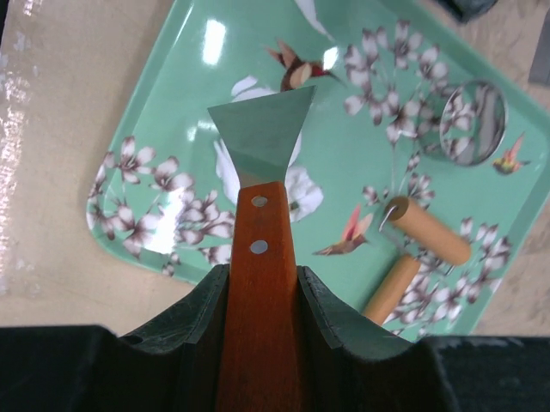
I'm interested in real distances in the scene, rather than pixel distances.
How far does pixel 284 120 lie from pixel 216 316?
15.6cm

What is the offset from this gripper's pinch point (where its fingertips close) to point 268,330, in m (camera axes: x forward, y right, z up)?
(-0.045, 0.002, -0.006)

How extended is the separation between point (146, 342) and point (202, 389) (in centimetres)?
1.6

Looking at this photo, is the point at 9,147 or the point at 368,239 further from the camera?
the point at 368,239

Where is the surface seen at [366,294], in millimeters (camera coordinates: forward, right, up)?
(406, 99, -97)

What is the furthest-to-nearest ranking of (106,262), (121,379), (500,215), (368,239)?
(500,215) > (368,239) > (106,262) > (121,379)

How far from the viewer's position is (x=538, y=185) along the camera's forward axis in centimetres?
44.4

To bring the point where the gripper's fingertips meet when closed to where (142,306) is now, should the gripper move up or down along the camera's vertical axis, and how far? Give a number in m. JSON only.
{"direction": "down", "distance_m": 0.064}

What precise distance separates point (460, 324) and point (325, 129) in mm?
306

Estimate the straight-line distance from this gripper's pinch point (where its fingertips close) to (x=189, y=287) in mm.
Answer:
216

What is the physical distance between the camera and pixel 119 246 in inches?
12.12

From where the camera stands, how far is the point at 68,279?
31.0 cm

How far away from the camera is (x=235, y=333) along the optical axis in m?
0.104

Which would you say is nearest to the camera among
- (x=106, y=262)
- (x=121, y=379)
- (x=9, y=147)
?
(x=121, y=379)

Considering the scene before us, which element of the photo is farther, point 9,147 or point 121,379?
point 9,147

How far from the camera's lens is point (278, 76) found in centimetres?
32.0

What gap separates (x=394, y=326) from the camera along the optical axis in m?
0.429

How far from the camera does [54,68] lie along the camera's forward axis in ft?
0.895

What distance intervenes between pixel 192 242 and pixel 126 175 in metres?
0.080

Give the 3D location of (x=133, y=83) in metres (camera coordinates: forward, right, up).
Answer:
(0.292, -0.111, 0.096)

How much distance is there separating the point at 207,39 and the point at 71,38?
10.0 centimetres

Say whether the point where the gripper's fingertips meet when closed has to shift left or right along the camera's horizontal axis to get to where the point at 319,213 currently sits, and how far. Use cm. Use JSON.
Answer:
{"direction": "right", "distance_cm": 4.7}

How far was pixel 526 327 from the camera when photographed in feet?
1.670

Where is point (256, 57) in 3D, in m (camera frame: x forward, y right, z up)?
(0.311, -0.016, 0.124)

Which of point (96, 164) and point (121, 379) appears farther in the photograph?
point (96, 164)

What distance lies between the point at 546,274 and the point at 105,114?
0.561m

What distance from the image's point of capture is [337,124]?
348mm
